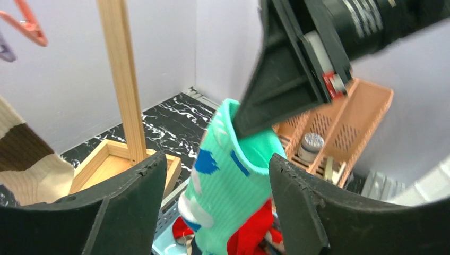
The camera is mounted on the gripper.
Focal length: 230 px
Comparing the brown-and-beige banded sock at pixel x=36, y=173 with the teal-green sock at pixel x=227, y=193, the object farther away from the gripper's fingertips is the brown-and-beige banded sock.
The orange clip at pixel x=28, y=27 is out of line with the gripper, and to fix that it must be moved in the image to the right.
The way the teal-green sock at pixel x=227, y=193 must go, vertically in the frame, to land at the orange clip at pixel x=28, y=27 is up.
